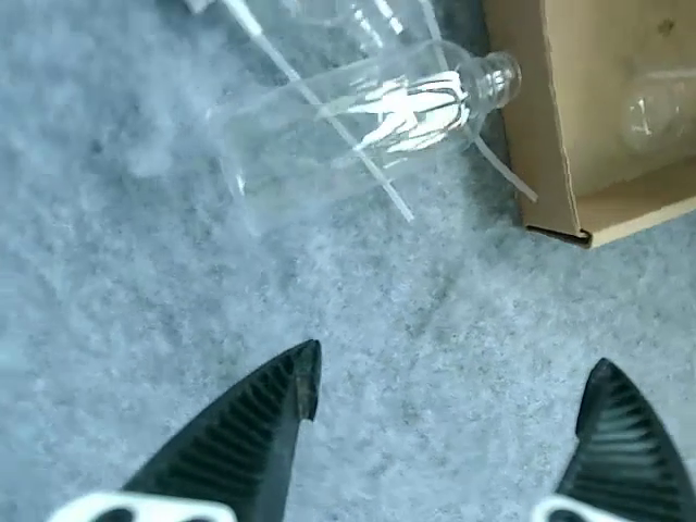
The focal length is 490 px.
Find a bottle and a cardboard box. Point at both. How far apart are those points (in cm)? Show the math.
Bottle: pixel (393, 109), depth ~ 19.6 cm
Cardboard box: pixel (581, 49), depth ~ 21.5 cm
Offset in the image plane ~ 8.9 cm
Depth offset = 21.5 - 19.6 = 1.9 cm
Straight-line distance = sqrt(offset in the image plane**2 + depth offset**2) = sqrt(8.9**2 + 1.9**2) = 9.1 cm
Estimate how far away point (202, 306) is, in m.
0.188
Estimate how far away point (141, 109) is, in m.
0.170
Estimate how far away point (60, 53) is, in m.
0.160
